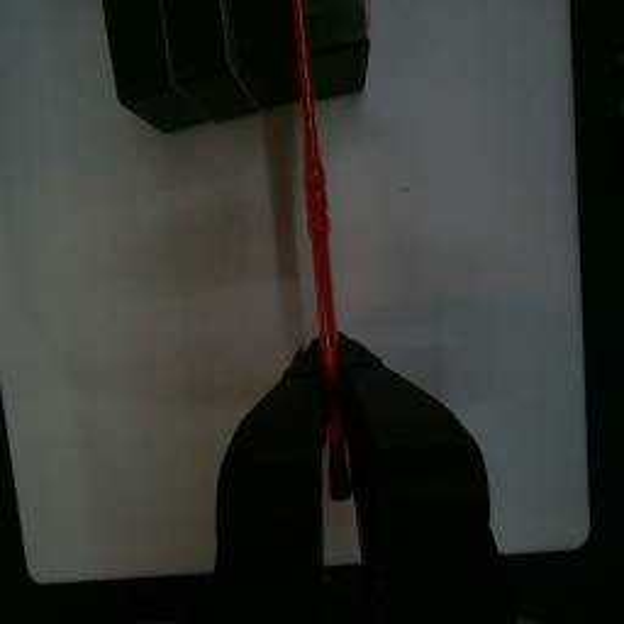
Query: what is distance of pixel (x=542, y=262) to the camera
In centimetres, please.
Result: 15 centimetres.
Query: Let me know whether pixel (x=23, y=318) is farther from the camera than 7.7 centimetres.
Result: Yes.
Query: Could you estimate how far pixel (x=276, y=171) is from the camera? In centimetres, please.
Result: 15 centimetres.
